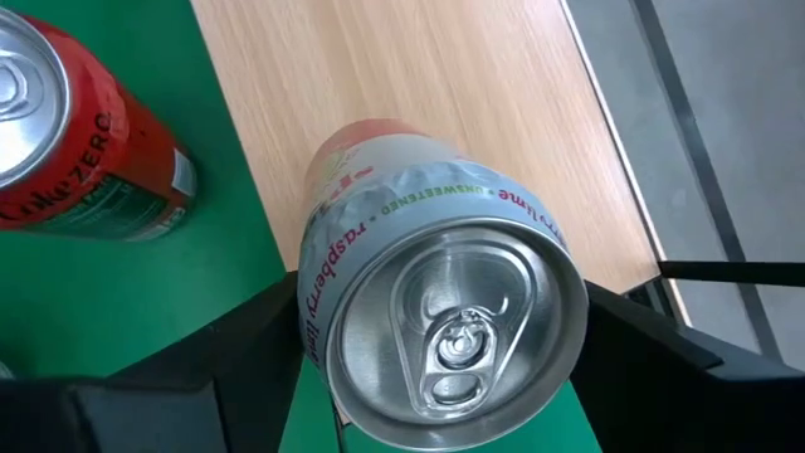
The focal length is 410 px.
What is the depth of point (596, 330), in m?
0.085
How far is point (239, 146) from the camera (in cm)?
23.3
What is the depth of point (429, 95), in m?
0.214
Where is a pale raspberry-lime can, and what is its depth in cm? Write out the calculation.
Position in the image: (439, 302)
Edges: (298, 285), (584, 285)
Size in pixels = 584 - 298 = 286 px
Actual size: about 5.8 cm
Distance = focal length * actual size / size in pixels = 410 * 5.8 / 286 = 8.3 cm
